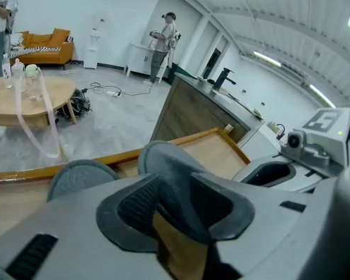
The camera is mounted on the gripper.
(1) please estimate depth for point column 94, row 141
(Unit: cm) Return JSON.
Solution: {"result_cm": 81.1}
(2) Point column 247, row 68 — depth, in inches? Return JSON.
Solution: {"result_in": 147.1}
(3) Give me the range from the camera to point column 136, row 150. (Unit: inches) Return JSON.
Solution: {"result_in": 6.6}
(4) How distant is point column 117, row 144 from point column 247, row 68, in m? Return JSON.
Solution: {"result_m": 5.874}
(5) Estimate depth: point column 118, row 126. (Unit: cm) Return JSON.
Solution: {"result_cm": 104.4}
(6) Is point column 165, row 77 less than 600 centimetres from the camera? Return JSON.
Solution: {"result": true}
